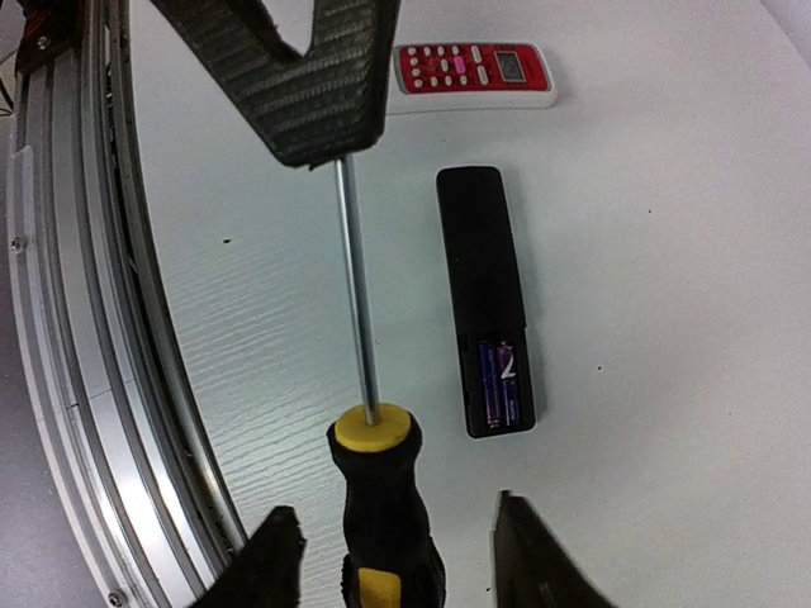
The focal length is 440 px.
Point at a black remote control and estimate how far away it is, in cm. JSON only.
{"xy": [488, 291], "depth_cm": 23.1}
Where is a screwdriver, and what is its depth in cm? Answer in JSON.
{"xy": [380, 469], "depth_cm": 7.5}
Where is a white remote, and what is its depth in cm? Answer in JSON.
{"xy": [472, 70], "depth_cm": 25.4}
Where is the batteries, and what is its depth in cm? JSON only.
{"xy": [502, 380], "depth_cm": 22.3}
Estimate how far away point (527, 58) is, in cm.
25.8
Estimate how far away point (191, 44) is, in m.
0.055
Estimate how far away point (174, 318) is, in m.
0.238
